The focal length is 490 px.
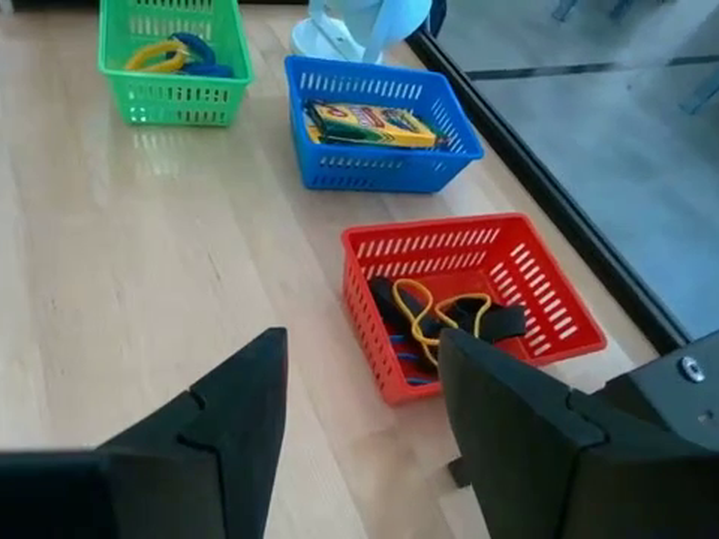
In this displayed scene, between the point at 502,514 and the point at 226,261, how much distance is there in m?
0.287

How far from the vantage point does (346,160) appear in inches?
14.81

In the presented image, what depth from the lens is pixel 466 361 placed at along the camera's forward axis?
92 millimetres

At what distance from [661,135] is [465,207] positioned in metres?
2.524

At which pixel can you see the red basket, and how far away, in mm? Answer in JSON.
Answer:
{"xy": [462, 307], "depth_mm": 351}

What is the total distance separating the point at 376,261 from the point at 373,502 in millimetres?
153

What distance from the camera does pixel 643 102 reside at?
2635 mm

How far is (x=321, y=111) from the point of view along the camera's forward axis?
0.411 m

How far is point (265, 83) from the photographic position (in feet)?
1.539

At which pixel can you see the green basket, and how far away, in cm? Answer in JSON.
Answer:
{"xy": [170, 60], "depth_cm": 42.2}

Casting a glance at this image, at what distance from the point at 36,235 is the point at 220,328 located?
138mm

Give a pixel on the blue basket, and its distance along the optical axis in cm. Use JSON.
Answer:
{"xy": [379, 128], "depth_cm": 40.9}

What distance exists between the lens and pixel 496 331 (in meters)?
0.318

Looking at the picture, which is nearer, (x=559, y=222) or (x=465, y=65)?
(x=559, y=222)

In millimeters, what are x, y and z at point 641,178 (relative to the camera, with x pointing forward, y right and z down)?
(2183, 1216, -392)

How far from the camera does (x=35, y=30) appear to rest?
418 millimetres

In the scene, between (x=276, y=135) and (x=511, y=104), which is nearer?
(x=276, y=135)

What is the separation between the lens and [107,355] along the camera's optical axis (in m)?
0.277

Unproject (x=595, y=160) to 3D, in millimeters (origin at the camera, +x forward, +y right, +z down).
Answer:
(2171, 1015, -470)
